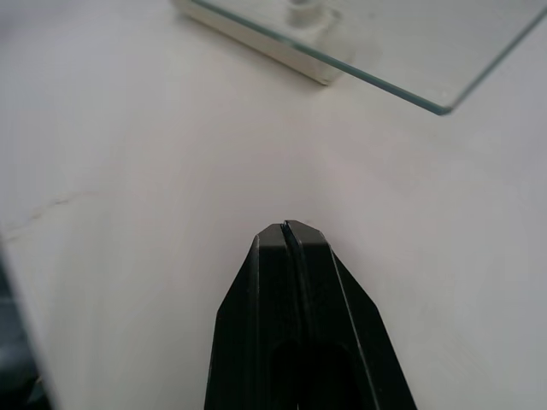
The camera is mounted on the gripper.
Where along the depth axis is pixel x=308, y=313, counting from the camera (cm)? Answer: Approximately 6.1 cm.
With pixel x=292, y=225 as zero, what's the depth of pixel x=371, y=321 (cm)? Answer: Approximately -2.6 cm.
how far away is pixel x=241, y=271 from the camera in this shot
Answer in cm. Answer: Approximately 7.4 cm.
